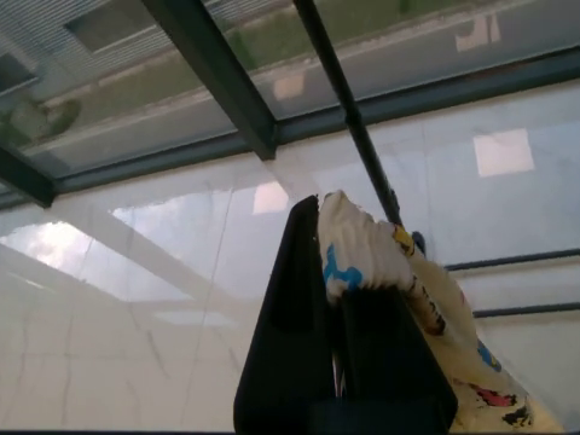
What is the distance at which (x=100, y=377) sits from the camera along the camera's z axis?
1565mm

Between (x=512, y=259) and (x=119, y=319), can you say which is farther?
(x=119, y=319)

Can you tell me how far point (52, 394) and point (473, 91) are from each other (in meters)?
2.07

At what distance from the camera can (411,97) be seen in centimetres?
151.0

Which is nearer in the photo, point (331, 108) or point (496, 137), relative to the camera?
point (496, 137)

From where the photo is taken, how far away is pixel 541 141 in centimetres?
123.0

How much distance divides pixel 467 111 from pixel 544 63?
0.924 feet

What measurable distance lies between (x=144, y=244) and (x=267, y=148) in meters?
0.74

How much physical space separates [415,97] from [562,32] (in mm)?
495

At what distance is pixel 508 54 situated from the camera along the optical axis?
1.39 m

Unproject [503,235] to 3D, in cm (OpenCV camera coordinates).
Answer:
(62.6, 5.2, 115.8)

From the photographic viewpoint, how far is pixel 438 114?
1445 mm

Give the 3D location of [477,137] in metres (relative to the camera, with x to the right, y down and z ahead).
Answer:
(0.634, -0.271, 1.333)

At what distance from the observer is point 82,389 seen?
5.169 feet

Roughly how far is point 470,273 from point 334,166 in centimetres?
65.3

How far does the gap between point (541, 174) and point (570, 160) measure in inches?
3.46

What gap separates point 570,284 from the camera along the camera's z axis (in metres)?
1.03

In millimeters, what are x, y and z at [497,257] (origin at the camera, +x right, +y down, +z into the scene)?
(599, 118, 1138)

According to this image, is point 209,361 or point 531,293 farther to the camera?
point 209,361

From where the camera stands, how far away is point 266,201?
1632 mm

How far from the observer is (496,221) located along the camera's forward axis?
1182 millimetres
